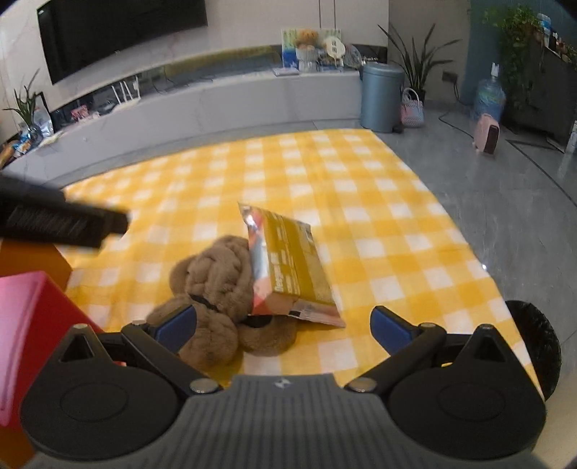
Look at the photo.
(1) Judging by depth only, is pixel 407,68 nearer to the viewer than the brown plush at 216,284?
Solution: Nope
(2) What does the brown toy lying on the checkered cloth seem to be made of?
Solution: Soft, fuzzy plush fabric
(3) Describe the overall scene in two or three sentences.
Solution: A brown plush toy and a shiny orange-yellow package lie together on a yellow and white checkered cloth, with black gripper fingers in the foreground. Behind the cloth is a long, low white piece of furniture with small items on top, including picture frames. To the right is a grey floor with a bin, a water bottle and some green plants.
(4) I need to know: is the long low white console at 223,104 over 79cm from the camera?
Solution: Yep
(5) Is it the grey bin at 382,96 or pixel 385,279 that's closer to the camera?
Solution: Pixel 385,279
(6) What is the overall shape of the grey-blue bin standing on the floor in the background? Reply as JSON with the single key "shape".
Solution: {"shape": "cylindrical"}
